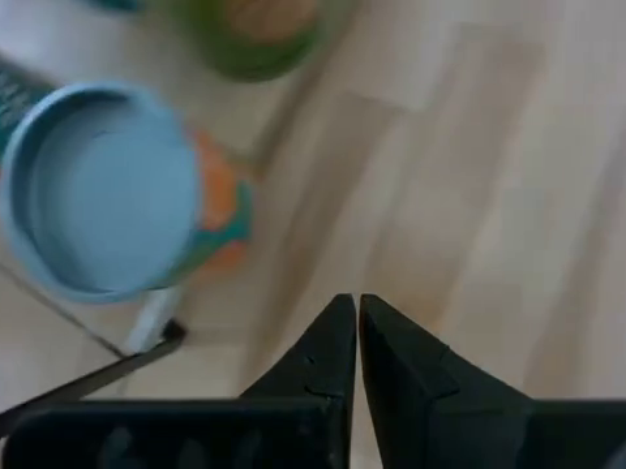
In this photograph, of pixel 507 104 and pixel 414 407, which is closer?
pixel 414 407

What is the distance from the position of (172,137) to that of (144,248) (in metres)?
0.038

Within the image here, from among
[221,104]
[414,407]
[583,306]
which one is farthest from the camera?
[221,104]

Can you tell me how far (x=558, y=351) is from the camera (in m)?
0.210

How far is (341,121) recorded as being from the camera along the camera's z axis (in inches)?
8.99

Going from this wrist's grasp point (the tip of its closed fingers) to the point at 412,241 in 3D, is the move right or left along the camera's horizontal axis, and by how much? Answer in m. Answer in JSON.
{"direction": "right", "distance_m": 0.041}

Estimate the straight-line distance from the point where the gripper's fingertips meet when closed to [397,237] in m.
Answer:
0.120

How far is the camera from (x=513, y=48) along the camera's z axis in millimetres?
215

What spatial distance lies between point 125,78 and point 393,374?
24.4 centimetres

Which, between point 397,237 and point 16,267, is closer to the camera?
point 397,237

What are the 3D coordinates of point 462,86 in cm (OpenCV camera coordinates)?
(7.8, -7.7, 21.9)

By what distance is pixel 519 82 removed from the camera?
214mm

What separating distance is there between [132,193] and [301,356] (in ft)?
0.323

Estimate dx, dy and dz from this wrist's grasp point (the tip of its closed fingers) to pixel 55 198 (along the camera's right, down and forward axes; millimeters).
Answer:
(-101, -33, 37)

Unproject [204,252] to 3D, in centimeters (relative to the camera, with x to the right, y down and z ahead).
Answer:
(-4.1, 0.7, 15.9)

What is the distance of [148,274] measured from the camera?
14.2 cm

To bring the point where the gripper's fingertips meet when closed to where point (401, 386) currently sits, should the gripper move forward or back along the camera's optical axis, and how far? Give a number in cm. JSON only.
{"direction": "back", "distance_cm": 4.1}

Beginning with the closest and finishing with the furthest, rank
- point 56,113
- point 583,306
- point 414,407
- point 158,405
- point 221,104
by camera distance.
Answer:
1. point 158,405
2. point 414,407
3. point 56,113
4. point 583,306
5. point 221,104

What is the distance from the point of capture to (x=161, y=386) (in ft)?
0.793

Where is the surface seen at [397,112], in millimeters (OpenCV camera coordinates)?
(45, -65, 224)

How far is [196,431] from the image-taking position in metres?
0.035

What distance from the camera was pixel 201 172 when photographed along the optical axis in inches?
5.68

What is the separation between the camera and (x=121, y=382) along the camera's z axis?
0.803 feet

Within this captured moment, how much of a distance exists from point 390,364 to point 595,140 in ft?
0.652

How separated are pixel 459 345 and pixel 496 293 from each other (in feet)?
0.108

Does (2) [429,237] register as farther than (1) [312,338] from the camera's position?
Yes

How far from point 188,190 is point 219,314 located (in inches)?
4.53
